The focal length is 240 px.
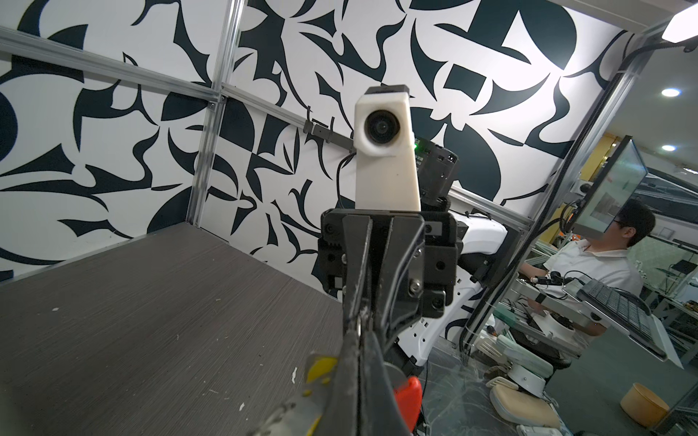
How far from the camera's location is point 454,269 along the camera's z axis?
167 mm

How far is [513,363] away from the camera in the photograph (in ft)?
2.383

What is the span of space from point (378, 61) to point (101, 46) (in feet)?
2.014

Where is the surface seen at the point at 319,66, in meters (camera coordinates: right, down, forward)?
(-0.115, -0.394, 0.722)

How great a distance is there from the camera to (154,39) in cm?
56.7

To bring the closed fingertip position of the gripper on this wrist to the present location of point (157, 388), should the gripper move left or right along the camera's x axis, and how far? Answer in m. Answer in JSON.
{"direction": "left", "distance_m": 0.336}

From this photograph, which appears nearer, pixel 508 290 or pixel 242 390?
pixel 242 390

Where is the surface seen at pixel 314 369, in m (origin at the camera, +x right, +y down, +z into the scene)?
(-0.014, 0.047, 0.076)

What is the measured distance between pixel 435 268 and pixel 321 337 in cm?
55.9

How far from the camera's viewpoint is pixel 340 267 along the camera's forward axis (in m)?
0.185

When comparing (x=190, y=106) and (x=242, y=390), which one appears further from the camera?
(x=190, y=106)

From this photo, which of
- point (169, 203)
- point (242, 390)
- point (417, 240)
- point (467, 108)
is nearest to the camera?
point (417, 240)

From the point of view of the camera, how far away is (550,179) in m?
0.672

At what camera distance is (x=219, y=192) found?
2.850 feet

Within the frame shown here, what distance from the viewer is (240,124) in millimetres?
804

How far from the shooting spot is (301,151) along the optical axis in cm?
78.3

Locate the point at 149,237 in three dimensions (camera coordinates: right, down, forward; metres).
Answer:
(-0.612, 0.079, 0.714)

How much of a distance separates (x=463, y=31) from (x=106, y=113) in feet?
2.869

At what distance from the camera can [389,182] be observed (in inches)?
6.93

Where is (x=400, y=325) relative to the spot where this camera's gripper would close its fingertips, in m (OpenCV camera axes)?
(0.026, 0.012, 0.047)

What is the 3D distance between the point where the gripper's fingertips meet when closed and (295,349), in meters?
0.565

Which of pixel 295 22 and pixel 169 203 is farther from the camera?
pixel 169 203

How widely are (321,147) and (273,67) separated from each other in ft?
0.885

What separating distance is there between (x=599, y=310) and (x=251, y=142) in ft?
3.275

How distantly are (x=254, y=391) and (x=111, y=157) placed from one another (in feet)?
1.972

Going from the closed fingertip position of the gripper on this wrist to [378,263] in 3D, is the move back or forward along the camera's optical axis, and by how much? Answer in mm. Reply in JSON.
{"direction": "forward", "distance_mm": 81}

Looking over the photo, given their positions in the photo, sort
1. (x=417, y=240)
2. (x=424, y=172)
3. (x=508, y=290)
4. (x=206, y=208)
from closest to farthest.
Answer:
(x=417, y=240) → (x=424, y=172) → (x=508, y=290) → (x=206, y=208)
